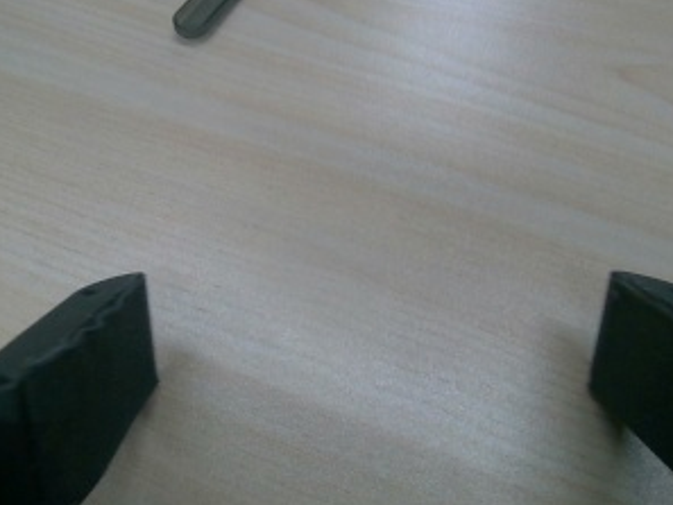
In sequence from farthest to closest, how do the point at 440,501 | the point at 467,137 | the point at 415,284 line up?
the point at 467,137
the point at 415,284
the point at 440,501

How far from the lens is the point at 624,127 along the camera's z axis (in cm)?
13.6

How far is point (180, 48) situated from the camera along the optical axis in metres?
0.147

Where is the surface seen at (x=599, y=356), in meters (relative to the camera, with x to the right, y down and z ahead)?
(0.046, 0.018, 0.086)

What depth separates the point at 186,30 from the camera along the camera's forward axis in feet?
0.479

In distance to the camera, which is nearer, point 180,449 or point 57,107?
point 180,449

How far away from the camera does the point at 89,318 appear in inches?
2.69

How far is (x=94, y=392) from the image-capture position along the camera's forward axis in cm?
6.8

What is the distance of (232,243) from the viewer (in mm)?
117

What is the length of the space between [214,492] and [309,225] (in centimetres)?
6.1

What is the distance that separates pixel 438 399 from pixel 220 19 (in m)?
0.129

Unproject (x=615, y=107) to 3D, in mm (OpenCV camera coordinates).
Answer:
(78, -41, 139)

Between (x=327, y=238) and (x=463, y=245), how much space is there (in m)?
0.032

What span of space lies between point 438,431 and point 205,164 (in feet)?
0.280

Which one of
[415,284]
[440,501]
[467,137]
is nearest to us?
[440,501]

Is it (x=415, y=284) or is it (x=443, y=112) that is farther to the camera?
(x=443, y=112)

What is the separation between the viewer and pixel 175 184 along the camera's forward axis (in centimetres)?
12.4

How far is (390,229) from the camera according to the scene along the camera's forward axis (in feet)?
0.392

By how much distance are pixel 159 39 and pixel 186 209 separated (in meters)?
0.064

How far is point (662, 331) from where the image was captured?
0.236 ft

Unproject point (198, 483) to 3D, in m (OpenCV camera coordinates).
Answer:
(-0.026, 0.044, 0.093)

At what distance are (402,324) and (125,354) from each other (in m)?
0.057

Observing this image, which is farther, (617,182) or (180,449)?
(617,182)
